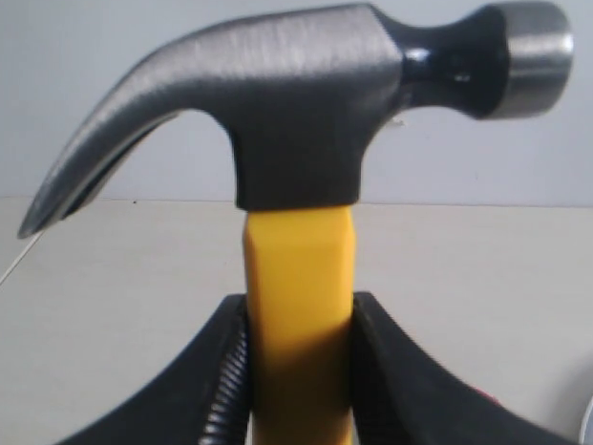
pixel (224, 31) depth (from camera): 8.2 centimetres.
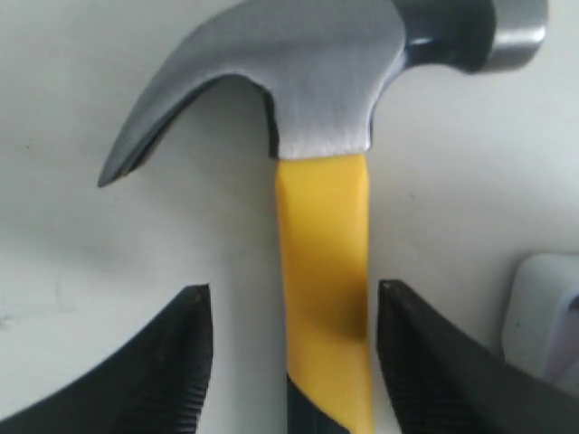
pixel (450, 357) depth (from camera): 7.9 centimetres.
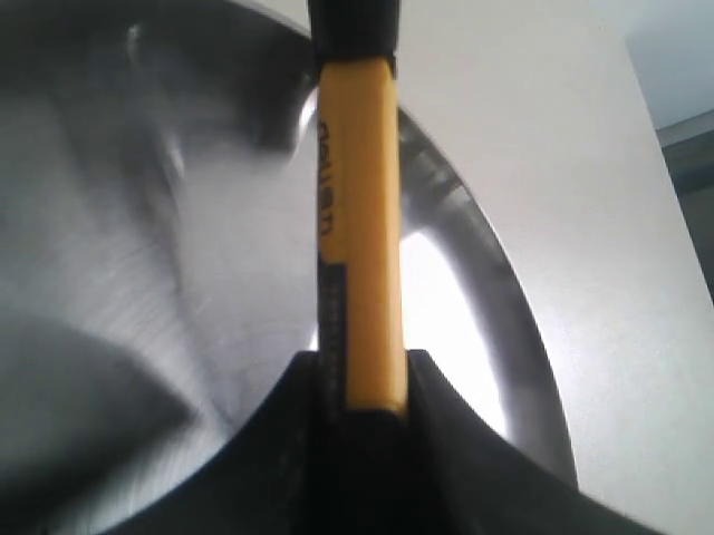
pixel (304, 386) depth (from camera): 9.0 centimetres.
